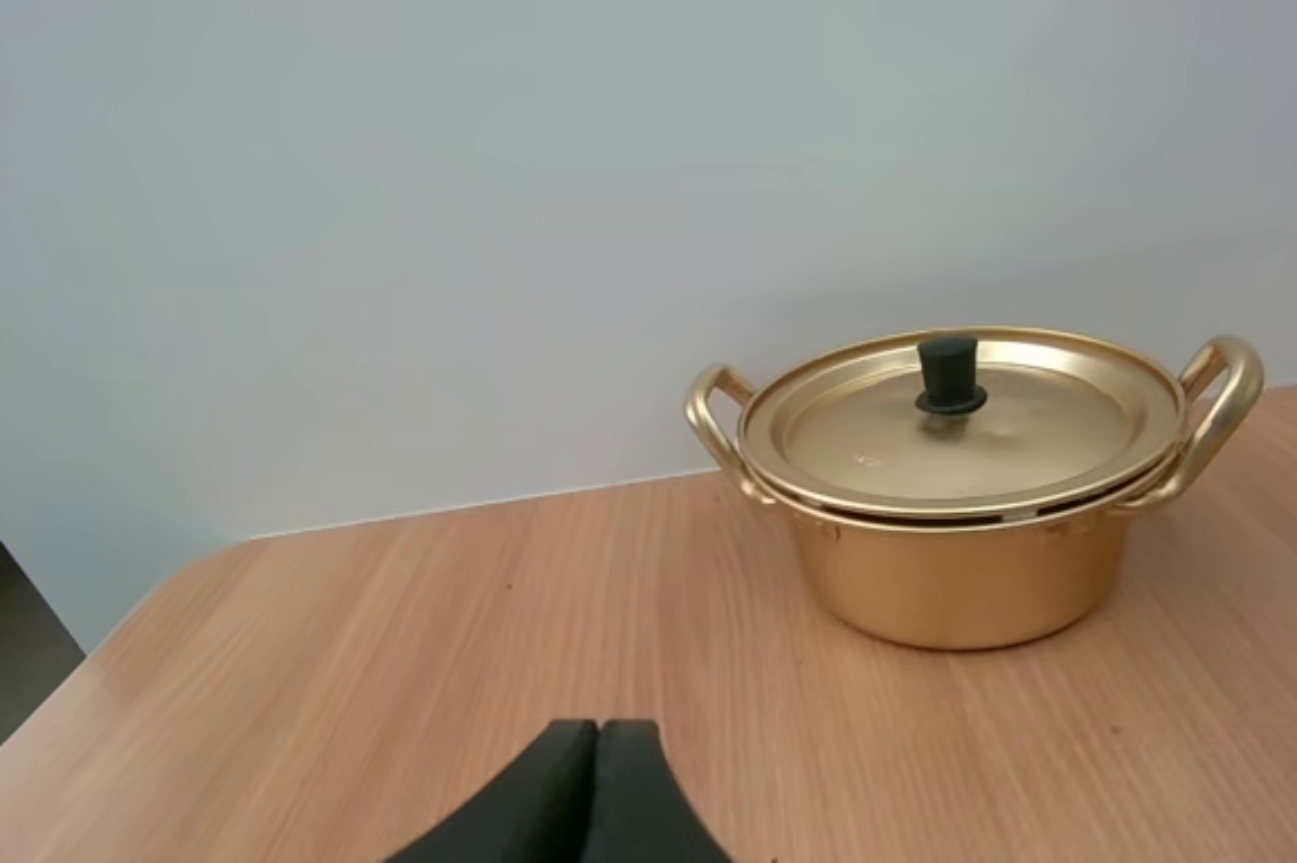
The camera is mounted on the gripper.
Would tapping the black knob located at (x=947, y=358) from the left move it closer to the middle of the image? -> No
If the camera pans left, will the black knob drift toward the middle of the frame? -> No
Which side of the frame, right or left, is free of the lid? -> Left
